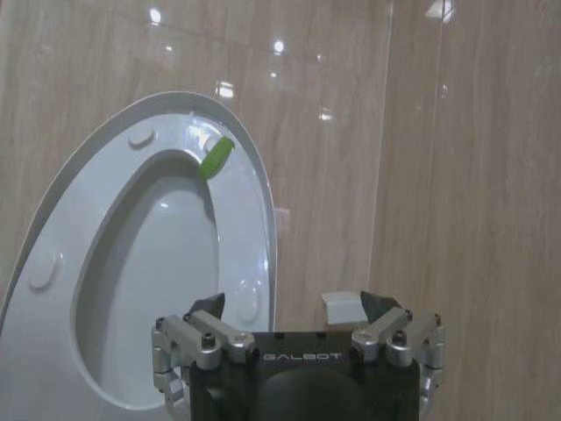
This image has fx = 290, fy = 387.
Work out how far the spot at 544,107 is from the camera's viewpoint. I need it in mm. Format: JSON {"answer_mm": 342}
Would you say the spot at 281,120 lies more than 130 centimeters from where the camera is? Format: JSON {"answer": false}
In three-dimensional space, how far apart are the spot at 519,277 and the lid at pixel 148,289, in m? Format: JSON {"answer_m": 0.543}
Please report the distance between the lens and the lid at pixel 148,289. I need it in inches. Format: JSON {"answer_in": 19.0}
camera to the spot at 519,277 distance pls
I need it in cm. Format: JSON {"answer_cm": 35.0}
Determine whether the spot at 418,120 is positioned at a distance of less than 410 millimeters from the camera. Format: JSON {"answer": false}
